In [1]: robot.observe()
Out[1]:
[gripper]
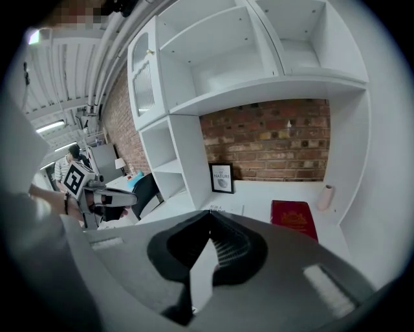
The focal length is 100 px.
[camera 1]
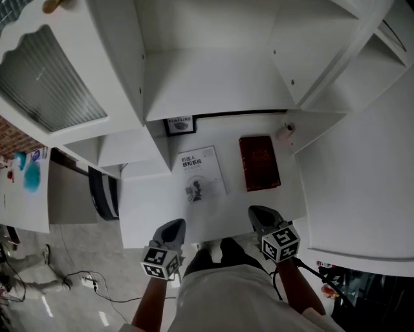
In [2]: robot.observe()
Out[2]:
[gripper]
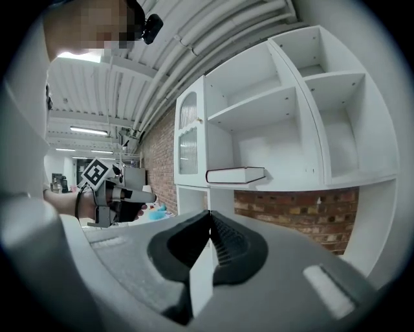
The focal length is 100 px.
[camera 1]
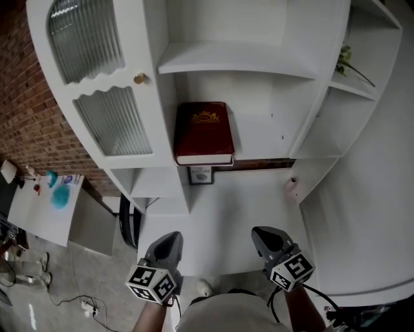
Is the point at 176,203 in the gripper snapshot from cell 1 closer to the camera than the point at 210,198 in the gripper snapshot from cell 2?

No.

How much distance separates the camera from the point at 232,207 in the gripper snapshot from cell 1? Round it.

49 cm.

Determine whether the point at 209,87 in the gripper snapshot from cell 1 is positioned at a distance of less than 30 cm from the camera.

No.

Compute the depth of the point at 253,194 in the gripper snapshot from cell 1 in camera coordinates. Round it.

56 cm.

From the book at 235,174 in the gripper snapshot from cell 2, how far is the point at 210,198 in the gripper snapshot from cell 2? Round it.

18 cm.

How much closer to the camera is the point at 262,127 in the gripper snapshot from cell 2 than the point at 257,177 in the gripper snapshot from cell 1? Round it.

10 cm.

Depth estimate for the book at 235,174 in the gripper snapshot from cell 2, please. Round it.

32 cm.

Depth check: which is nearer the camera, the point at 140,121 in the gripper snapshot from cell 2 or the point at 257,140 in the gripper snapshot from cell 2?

The point at 257,140 in the gripper snapshot from cell 2.

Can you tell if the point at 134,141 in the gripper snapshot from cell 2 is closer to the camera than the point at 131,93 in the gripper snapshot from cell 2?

No.

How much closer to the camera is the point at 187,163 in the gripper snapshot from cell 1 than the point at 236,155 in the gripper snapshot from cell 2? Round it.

14 cm.

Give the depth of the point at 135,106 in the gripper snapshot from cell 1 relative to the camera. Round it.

42 cm.

